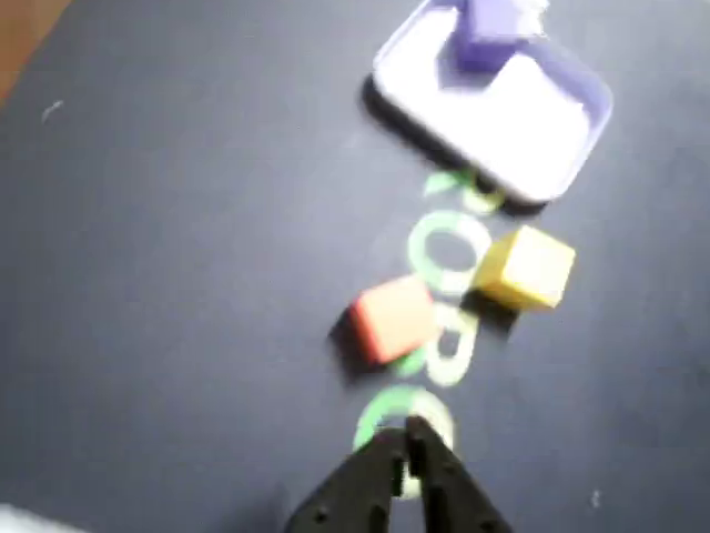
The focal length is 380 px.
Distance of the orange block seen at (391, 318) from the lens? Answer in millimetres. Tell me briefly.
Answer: The estimated depth of the orange block seen at (391, 318) from the camera is 158 mm.
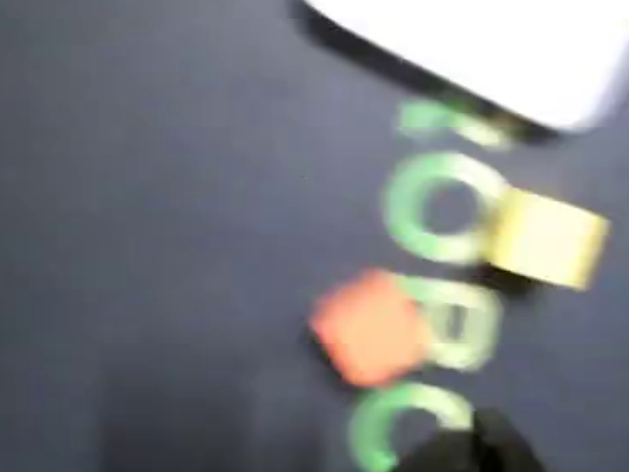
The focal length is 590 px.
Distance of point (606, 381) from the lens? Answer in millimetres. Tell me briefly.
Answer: The estimated depth of point (606, 381) from the camera is 216 mm.
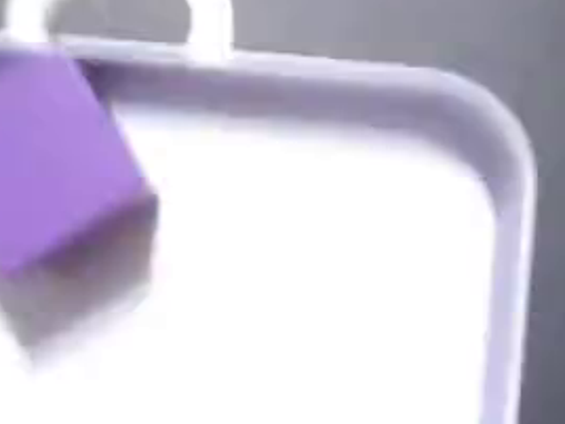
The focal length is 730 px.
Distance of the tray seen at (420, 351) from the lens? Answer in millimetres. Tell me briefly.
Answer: The estimated depth of the tray seen at (420, 351) from the camera is 150 mm.
